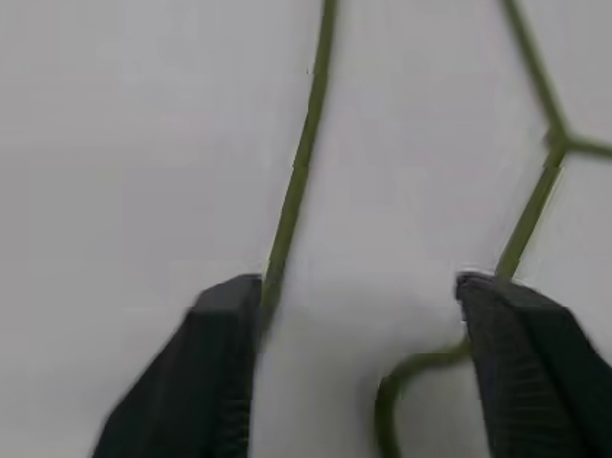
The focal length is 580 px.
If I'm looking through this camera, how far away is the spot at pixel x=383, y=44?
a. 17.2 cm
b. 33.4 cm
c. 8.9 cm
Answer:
a. 17.2 cm
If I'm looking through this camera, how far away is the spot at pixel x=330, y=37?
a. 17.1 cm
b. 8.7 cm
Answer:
a. 17.1 cm
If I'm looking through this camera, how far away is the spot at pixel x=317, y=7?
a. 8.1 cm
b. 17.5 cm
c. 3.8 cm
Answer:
b. 17.5 cm
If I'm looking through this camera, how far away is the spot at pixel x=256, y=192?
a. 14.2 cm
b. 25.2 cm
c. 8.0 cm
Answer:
a. 14.2 cm
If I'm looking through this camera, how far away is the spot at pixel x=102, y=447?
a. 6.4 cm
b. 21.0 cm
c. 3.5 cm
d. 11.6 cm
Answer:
a. 6.4 cm
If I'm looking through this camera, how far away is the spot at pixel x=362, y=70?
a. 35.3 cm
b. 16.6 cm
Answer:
b. 16.6 cm
